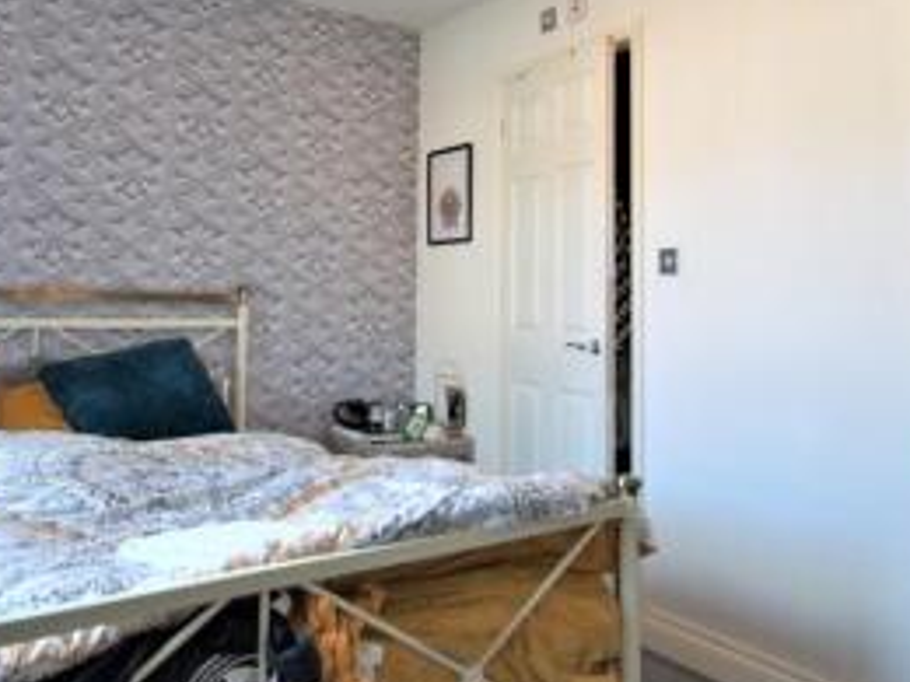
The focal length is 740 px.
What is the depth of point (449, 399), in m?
3.047
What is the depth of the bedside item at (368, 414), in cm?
301.5
